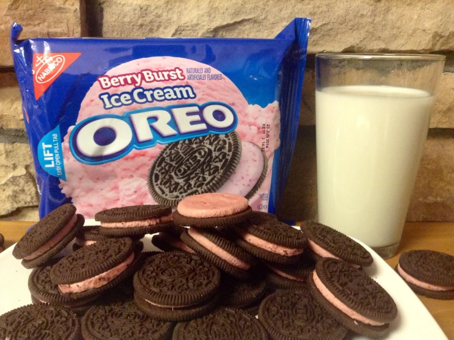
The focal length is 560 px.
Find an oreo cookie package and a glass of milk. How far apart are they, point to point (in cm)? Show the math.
Oreo cookie package: pixel (161, 116), depth: about 40.0 cm
Glass of milk: pixel (370, 140), depth: about 37.2 cm
Difference in the image plane: about 14.5 cm
Depth difference = 40.0 - 37.2 = 2.8 cm
Distance = sqrt(difference in the image plane^2 + depth difference^2) = sqrt(14.5^2 + 2.8^2) = 14.8 cm
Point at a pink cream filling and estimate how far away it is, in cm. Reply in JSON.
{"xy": [97, 278], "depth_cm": 31.6}
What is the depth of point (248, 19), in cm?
41.6
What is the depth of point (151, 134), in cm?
40.3
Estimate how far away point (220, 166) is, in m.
0.41
